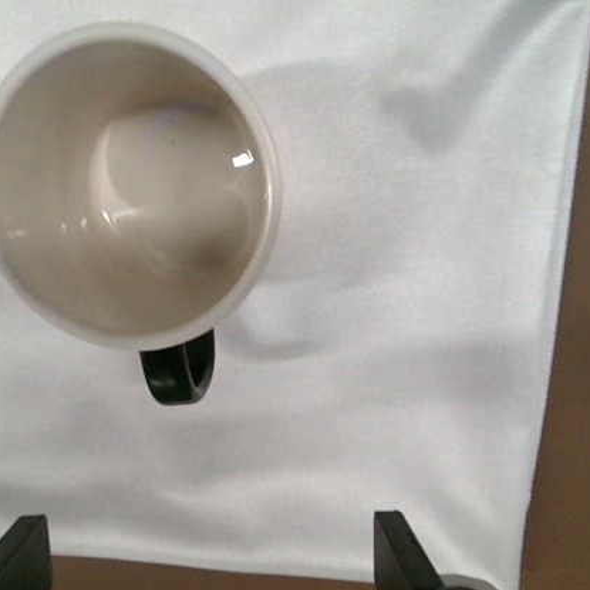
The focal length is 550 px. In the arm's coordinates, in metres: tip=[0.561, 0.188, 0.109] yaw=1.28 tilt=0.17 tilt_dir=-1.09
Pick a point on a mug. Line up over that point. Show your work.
Mug: at (19, 283)
Going straight down, the gripper lands at: (250, 397)
Gap right in the picture ≈ -0.071 m
Gap up in the picture ≈ 0.065 m
Picture right, in the arm's axes = (cos(yaw), sin(yaw)) = (cos(1.28), sin(1.28)) = (0.287, 0.958)
Picture up, in the arm's axes = (-sin(yaw), cos(yaw)) = (-0.958, 0.287)
Move = gap right × picture right + gap up × picture up = -0.071 × (0.287, 0.958) + 0.065 × (-0.958, 0.287) = (-0.083, -0.049) m
Goal = tip + move = (0.561, 0.188) + (-0.083, -0.049) = (0.478, 0.139) m
Distance to move = √((-0.083)² + (-0.049)²) = 0.096 m
Lined up before moving (within 0.02 m)? 0.096 ≥ 0.02, so no
